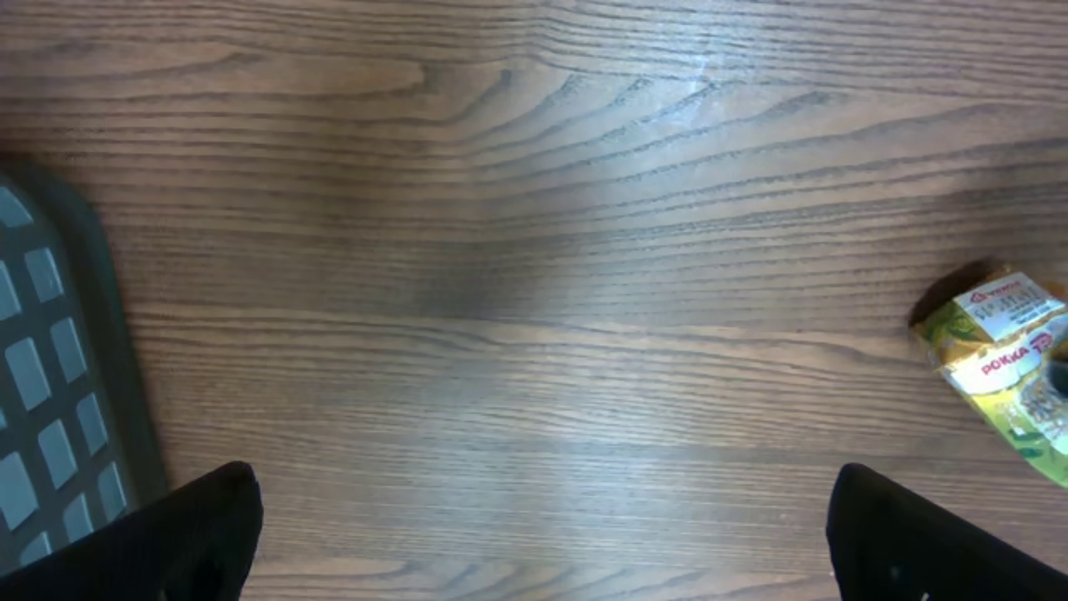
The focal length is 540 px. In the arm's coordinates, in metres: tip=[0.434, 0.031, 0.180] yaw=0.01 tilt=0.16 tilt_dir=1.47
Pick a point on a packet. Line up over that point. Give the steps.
Packet: at (988, 323)
Spot straight below the gripper: (528, 258)
Gap right in the picture ~ 0.212 m
Gap up in the picture ~ -0.018 m
Picture right, in the arm's axes = (cos(yaw), sin(yaw)) = (cos(0.01), sin(0.01)) = (1.000, 0.010)
Picture up, in the arm's axes = (-sin(yaw), cos(yaw)) = (-0.010, 1.000)
Move = gap right * picture right + gap up * picture up = 0.212 * (1.000, 0.010) + (-0.018) * (-0.010, 1.000) = (0.212, -0.016) m
Target = tip + move = (0.434, 0.031) + (0.212, -0.016) = (0.646, 0.015) m
Distance to move = sqrt(0.212**2 + (-0.016)**2) = 0.213 m
Lined up before the move (within 0.02 m)? 0.213 >= 0.02, so no
